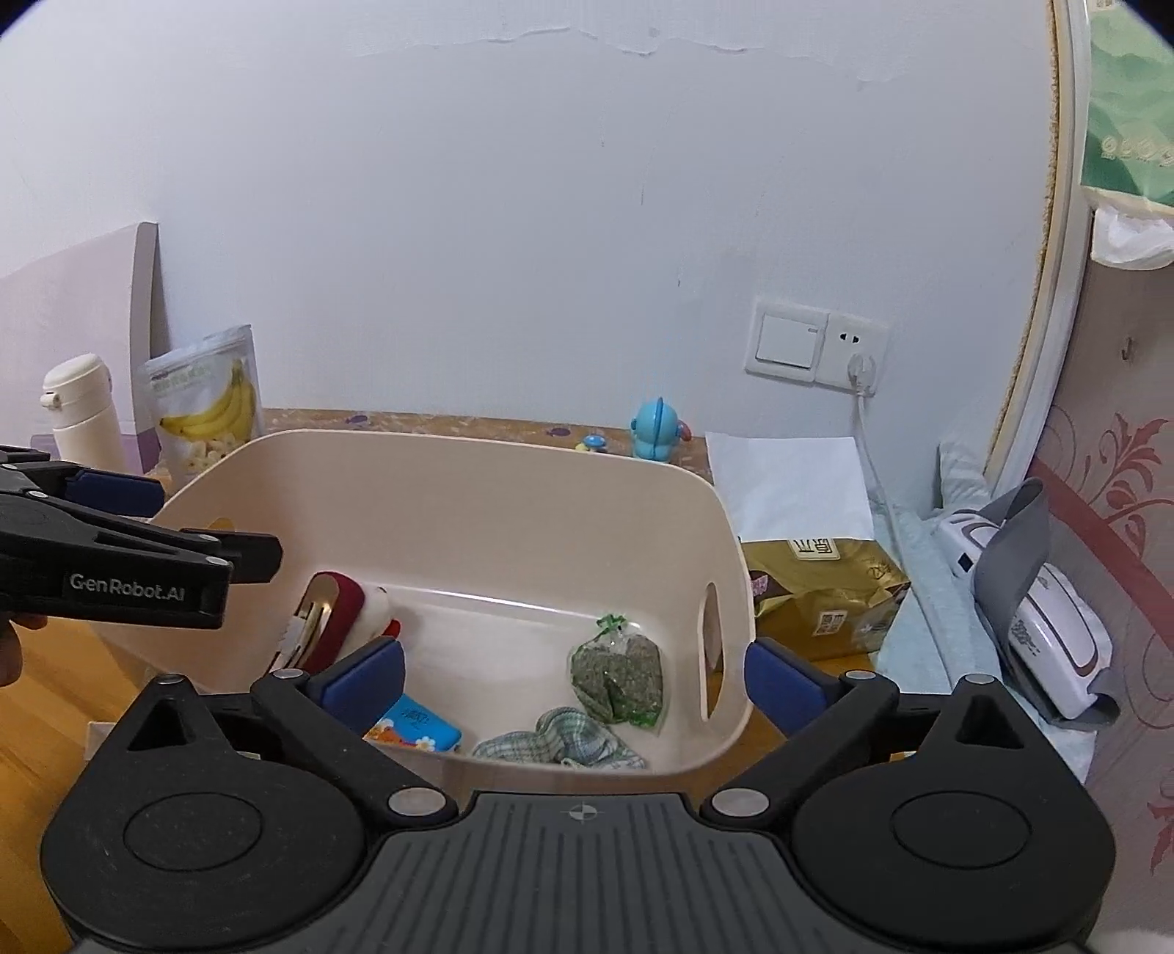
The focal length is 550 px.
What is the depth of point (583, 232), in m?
0.526
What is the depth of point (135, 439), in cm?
56.2
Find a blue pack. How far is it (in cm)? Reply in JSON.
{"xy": [419, 723], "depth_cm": 26.5}
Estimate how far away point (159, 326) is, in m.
0.581
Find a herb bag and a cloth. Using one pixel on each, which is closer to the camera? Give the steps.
Herb bag: at (621, 679), depth ≈ 28.5 cm
Cloth: at (562, 745), depth ≈ 24.8 cm
Compare the depths: 24.8 < 28.5
Closer to the camera: cloth
